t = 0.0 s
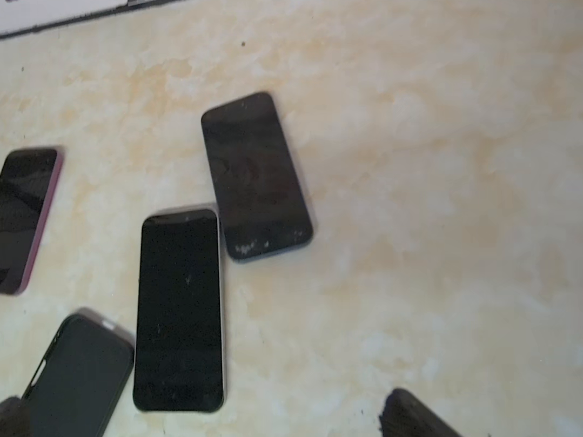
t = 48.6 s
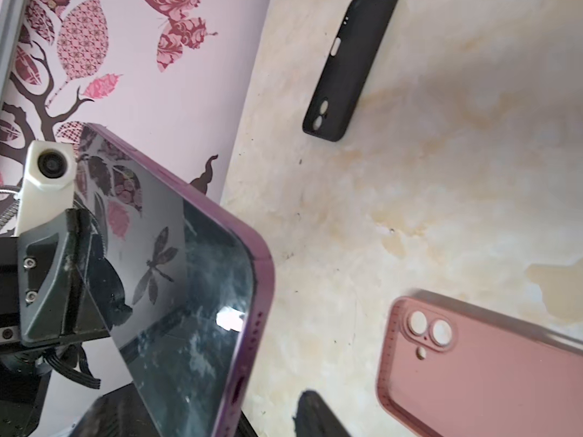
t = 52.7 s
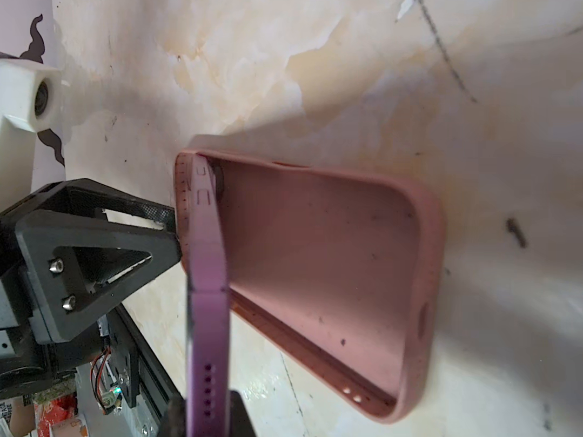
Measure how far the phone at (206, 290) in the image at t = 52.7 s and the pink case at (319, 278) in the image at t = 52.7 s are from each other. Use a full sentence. In the real scene, the phone at (206, 290) in the image at t = 52.7 s and the pink case at (319, 278) in the image at t = 52.7 s are separated by 86 mm, point to point.
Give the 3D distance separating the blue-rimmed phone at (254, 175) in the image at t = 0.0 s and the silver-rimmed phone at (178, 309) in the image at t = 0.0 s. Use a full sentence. In the real scene, the blue-rimmed phone at (254, 175) in the image at t = 0.0 s and the silver-rimmed phone at (178, 309) in the image at t = 0.0 s are separated by 123 mm, point to point.
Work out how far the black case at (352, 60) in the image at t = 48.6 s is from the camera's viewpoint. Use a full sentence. The depth at the black case at (352, 60) in the image at t = 48.6 s is 405 mm.
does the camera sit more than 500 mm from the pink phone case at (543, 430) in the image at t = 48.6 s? nope
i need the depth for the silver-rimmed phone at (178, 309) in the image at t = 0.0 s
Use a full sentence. The z-distance from the camera to the silver-rimmed phone at (178, 309) in the image at t = 0.0 s is 276 mm.
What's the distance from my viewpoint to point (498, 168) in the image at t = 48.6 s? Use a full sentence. The distance from the camera to point (498, 168) in the image at t = 48.6 s comes out to 257 mm.
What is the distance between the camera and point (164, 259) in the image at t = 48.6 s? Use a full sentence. The range from the camera to point (164, 259) in the image at t = 48.6 s is 104 mm.
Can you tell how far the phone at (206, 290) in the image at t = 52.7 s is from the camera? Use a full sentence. Along the camera's viewing axis, the phone at (206, 290) in the image at t = 52.7 s is 63 mm out.
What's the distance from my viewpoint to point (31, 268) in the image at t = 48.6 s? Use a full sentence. Along the camera's viewing axis, point (31, 268) in the image at t = 48.6 s is 197 mm out.
